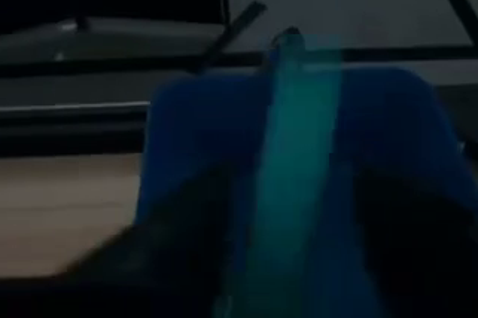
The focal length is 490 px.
(1) Distance between end-effector fingertips and the cyan block near 283,177 in centimeters?
Solution: 2.1 centimeters
